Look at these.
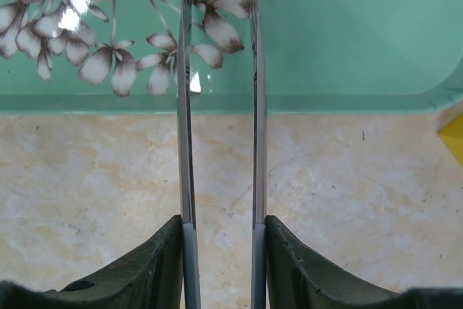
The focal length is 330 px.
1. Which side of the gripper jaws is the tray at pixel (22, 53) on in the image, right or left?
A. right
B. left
B
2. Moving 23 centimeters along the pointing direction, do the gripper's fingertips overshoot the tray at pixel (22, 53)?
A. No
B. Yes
B
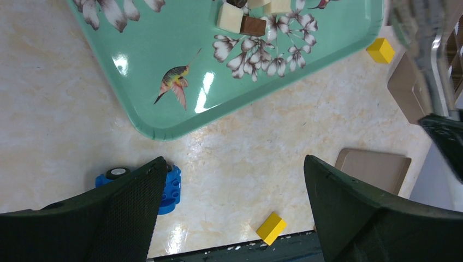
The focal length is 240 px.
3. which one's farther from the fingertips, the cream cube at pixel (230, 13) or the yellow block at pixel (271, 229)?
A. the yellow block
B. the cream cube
A
